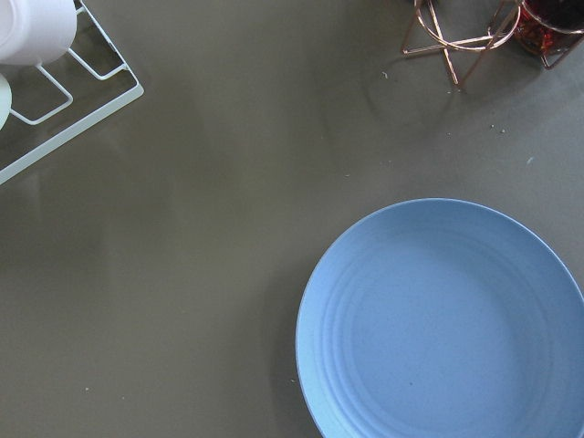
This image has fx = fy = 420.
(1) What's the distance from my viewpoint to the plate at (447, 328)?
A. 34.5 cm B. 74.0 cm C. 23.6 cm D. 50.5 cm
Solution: A
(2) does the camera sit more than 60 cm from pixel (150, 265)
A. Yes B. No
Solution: B
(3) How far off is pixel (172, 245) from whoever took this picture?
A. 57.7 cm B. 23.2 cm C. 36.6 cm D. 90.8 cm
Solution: C
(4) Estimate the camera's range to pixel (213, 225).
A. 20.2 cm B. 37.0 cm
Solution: B
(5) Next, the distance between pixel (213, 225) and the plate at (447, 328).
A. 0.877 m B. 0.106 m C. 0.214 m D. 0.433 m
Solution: C
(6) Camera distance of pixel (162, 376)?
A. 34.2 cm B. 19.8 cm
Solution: A
